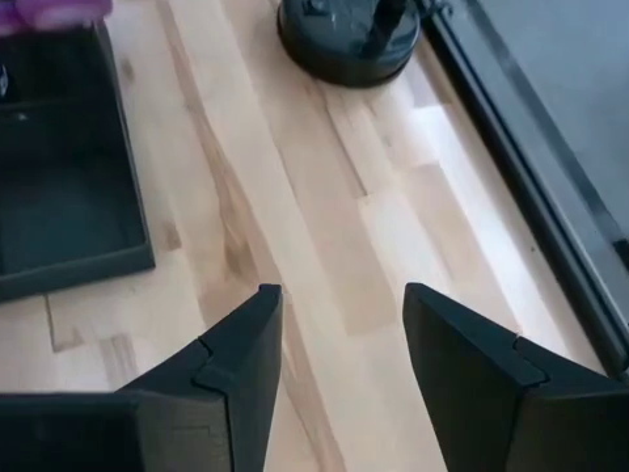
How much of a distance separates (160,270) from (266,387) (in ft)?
0.71

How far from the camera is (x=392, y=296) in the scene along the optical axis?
30.8 centimetres

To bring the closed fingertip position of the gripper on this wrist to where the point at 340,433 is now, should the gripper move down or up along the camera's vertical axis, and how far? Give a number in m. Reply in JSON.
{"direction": "down", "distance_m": 0.105}

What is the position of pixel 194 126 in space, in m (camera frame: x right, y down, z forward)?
(-0.091, -0.083, 0.322)

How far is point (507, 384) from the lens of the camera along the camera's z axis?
2.58 inches

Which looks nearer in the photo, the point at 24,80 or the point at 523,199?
the point at 24,80

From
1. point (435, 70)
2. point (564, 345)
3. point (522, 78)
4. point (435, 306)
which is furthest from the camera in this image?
point (522, 78)

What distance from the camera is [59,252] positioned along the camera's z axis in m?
0.27

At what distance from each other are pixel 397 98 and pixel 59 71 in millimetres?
259

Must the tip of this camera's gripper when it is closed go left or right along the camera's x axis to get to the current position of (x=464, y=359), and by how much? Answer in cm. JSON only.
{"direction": "right", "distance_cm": 1.8}

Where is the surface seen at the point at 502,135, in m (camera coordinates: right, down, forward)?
(0.163, -0.087, 0.369)

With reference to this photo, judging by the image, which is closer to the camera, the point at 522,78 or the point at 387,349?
the point at 387,349

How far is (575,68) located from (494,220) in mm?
1951

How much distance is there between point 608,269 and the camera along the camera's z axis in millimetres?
1506

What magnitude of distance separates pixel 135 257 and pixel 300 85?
19.8 cm

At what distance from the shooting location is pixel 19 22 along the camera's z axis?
0.602 feet

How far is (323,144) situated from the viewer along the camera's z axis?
34.2cm

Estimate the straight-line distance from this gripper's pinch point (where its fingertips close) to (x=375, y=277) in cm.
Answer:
20.4

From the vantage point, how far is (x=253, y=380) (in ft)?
0.23

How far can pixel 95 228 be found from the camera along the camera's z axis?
0.911ft

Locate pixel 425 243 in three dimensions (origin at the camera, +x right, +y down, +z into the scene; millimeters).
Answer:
(85, 6, 330)

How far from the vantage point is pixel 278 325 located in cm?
9.0

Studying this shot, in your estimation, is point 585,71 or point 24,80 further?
point 585,71

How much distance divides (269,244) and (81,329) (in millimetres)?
128

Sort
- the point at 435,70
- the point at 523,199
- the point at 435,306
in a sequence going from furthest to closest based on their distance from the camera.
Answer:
the point at 435,70, the point at 523,199, the point at 435,306

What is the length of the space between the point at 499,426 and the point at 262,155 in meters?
0.28

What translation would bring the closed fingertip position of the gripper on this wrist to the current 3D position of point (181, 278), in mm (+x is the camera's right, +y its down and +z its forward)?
(-97, 9, 170)
